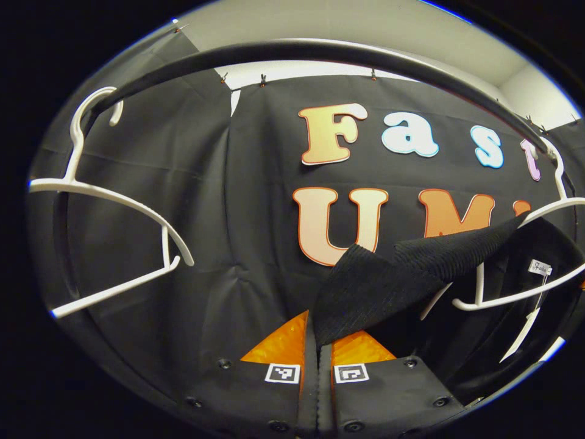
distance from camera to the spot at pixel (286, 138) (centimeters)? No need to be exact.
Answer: 76 centimeters
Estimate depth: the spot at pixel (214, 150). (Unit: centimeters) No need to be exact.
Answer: 73 centimeters
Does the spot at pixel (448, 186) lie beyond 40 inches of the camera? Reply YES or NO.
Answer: NO
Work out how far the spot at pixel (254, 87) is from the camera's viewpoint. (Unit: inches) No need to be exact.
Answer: 33 inches
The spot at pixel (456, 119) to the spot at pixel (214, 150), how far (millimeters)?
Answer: 1108 millimeters
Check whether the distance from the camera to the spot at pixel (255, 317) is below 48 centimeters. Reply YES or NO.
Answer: NO
